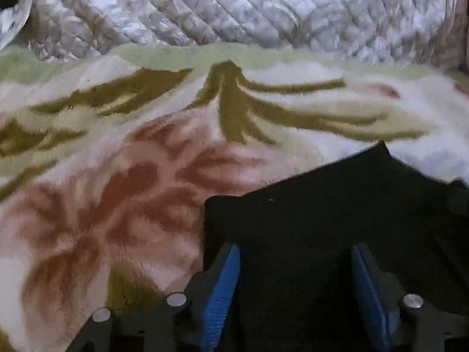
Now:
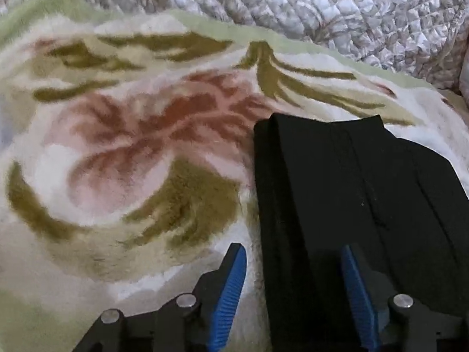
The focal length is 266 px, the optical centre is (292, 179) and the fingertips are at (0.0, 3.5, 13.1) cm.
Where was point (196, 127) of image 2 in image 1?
[131, 222]
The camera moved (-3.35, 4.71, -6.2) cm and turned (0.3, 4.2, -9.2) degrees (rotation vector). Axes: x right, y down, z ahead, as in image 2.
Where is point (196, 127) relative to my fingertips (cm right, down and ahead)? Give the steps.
In image 1: (131, 222)
Lens distortion: too large to triangulate
Depth ≈ 18.7 cm
Right of the camera ≈ -7.1 cm
Down from the camera ≈ -3.9 cm
From the fingertips = (right, down, depth) - fingertips = (-7.1, -3.9, 18.7) - (0.0, 3.5, 13.1) = (-7.1, -7.4, 5.6) cm
Between the fingers? no
